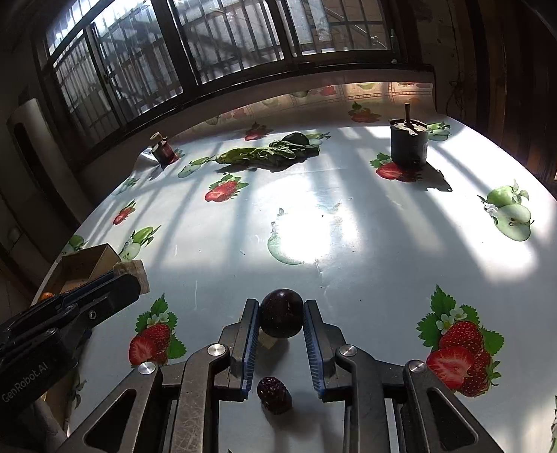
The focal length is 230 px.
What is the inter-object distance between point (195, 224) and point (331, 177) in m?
0.196

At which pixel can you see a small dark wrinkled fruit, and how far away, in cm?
[274,395], 11.3 cm

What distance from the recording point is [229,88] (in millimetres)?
1062

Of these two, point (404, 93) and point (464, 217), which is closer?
point (464, 217)

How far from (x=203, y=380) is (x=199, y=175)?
0.429 metres

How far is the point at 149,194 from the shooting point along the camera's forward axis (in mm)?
455

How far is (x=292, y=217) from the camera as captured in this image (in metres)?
0.260

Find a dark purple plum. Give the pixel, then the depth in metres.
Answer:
(281, 313), 0.111 metres

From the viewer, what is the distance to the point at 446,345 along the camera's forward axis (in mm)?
113

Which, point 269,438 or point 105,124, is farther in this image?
point 105,124

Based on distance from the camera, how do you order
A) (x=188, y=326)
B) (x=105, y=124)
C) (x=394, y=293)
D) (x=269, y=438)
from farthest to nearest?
(x=105, y=124) > (x=188, y=326) > (x=394, y=293) > (x=269, y=438)

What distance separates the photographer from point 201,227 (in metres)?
0.293

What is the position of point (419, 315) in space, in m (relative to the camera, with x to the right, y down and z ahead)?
(0.105, 0.063, 0.139)

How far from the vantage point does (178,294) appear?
0.700ft

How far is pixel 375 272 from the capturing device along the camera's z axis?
0.179 metres

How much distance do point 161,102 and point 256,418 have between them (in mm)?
1681

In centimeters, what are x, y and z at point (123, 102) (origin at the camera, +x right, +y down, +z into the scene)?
(-111.4, -93.5, 122.2)

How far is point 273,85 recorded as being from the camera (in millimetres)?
1021

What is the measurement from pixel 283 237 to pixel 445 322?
17.3 centimetres
